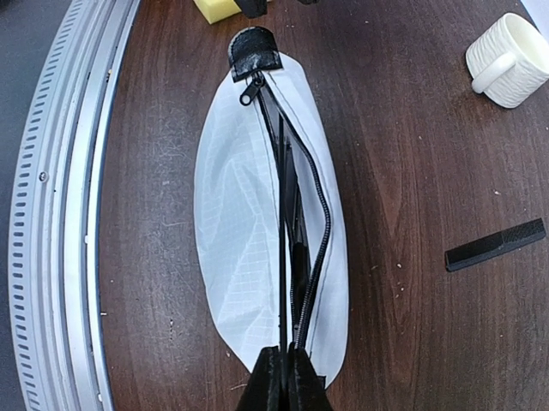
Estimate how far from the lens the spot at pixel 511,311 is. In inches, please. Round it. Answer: The depth of the spot at pixel 511,311 is 9 inches.
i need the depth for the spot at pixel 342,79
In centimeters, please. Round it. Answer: From where the picture was taken, the spot at pixel 342,79 is about 28 centimeters away.
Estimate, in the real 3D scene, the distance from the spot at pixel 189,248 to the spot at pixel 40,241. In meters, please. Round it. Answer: Straight-line distance, the spot at pixel 189,248 to the spot at pixel 40,241: 0.17 meters.
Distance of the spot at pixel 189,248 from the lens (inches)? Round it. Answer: The distance between the lens and the spot at pixel 189,248 is 9 inches.
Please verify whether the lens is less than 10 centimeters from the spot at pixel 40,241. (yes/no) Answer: no
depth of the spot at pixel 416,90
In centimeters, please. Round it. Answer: The distance between the lens and the spot at pixel 416,90 is 28 centimeters.
